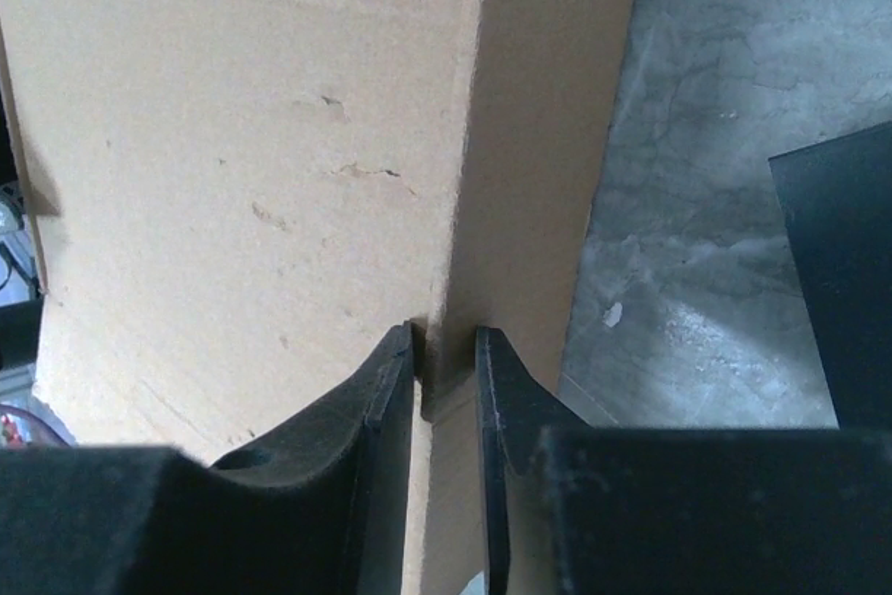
Is it a move to the right to line the TCP up with the cardboard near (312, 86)?
Answer:
no
How far should I advance the hand so its fingertips are level with the cardboard? Tell me briefly.
Answer:
5.6 cm ahead.
